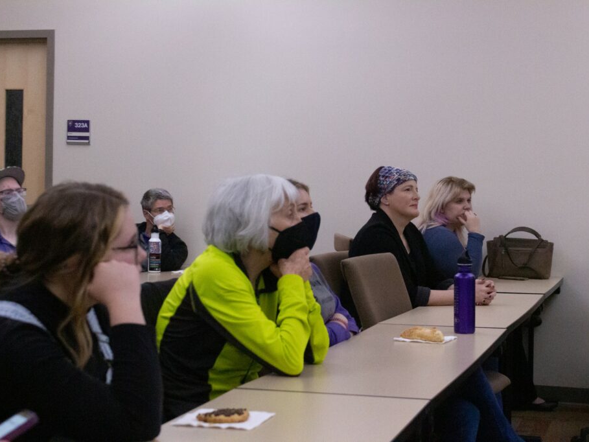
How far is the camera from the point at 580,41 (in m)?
4.96

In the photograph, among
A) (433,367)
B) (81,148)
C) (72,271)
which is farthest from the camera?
(81,148)

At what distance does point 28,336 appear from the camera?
4.33 ft

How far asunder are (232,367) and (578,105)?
360 centimetres

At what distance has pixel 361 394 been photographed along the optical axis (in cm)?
188

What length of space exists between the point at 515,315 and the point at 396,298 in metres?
0.52

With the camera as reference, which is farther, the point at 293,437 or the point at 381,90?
the point at 381,90

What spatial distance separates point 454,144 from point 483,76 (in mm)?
475

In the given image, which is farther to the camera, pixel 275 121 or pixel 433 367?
pixel 275 121

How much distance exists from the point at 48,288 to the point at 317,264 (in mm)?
2094

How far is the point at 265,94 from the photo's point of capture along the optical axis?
18.1 feet

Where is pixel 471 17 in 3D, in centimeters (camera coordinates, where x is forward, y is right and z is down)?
(514, 115, -132)

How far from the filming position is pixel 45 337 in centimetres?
135

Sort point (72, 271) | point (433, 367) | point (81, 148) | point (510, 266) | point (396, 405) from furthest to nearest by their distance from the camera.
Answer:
point (81, 148)
point (510, 266)
point (433, 367)
point (396, 405)
point (72, 271)

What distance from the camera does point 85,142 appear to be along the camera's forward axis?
5.80 metres

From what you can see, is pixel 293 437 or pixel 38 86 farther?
pixel 38 86

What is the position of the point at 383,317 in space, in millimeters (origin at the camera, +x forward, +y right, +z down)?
(3292, 373, 401)

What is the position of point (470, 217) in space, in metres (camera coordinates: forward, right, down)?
(4.62, 1.03, -0.02)

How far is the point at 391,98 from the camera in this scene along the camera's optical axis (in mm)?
5276

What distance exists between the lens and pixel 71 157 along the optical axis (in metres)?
5.83

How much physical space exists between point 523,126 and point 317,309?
3.21 metres

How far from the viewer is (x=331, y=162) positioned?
17.7 feet

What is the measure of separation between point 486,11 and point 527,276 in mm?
1726
